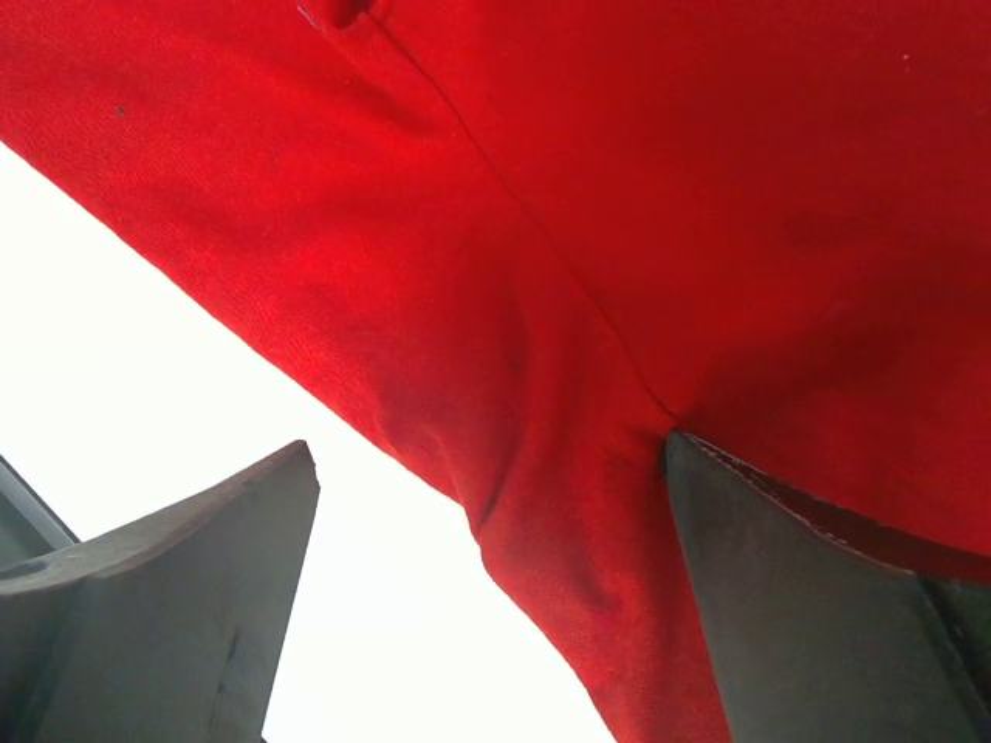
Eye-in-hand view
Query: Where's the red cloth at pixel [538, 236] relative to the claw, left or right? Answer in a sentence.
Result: With the gripper as reference, the red cloth sits to the right.
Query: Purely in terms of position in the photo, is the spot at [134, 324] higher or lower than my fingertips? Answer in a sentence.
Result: The spot at [134, 324] is higher in the photo.
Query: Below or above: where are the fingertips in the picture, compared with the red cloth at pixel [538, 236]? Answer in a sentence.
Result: The fingertips appear below the red cloth at pixel [538, 236] in the picture.
